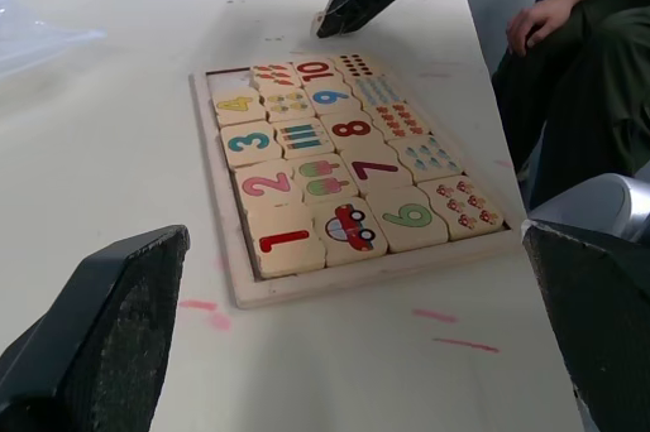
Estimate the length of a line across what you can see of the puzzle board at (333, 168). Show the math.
Real span ≈ 13.3 cm
Opposite edges: (213, 192), (457, 145)
Apparent span = √((457 − 213)² + (192 − 145)²) = 248 px
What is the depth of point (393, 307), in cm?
19.0
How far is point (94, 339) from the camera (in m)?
0.061
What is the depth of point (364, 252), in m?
0.206
